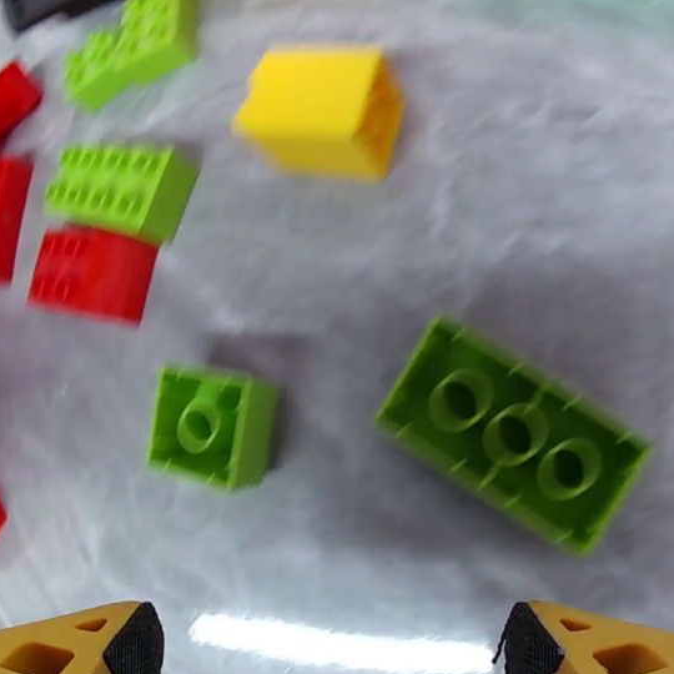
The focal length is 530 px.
> To stop the long green brick seen at (513, 432) from being pushed sideways into the small green brick seen at (211, 426), which side of the long green brick seen at (513, 432) should a stopper go on, right or left, as the camera sees it?
[1] left
[2] right
1
> To grab the long green brick seen at (513, 432) from the side while staying clear of the small green brick seen at (211, 426), approach from its left or right side, camera's view?
[1] left
[2] right
2
